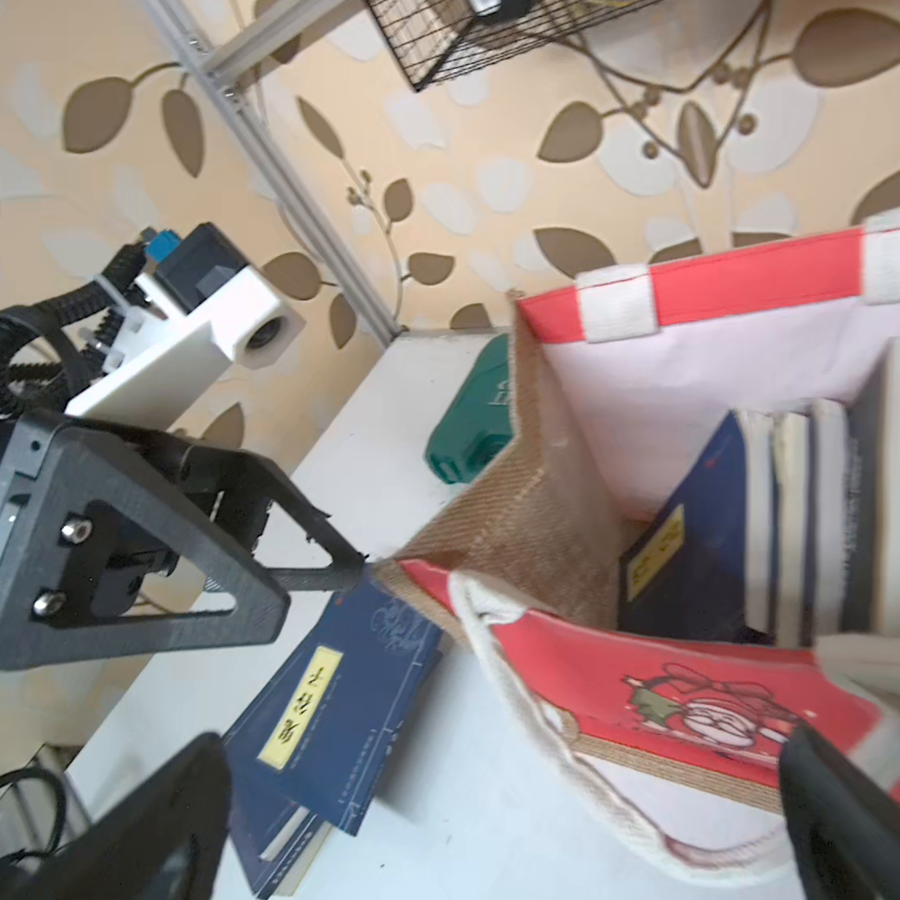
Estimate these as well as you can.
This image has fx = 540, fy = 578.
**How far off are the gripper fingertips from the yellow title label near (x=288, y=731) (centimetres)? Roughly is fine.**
Roughly 44 cm.

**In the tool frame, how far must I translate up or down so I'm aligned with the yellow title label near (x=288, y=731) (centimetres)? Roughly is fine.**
Down by 31 cm.

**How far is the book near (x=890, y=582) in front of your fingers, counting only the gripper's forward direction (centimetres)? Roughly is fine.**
Roughly 9 cm.

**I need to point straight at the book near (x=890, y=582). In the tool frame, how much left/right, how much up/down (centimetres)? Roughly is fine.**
Right by 13 cm, then down by 3 cm.

